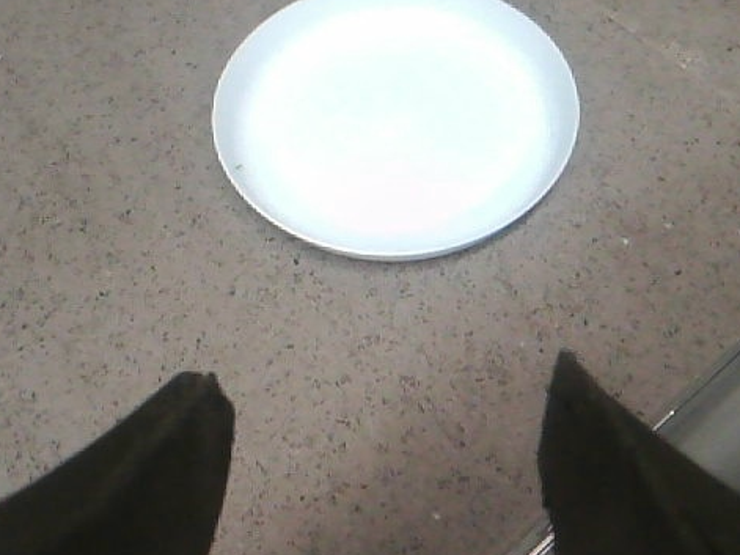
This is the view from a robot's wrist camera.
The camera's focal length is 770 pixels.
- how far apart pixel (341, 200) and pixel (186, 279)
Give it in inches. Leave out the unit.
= 3.3
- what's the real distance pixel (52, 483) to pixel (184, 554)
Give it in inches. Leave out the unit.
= 1.0
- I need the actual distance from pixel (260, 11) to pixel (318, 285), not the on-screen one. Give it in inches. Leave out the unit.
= 7.5
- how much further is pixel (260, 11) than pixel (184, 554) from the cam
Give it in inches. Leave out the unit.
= 13.8
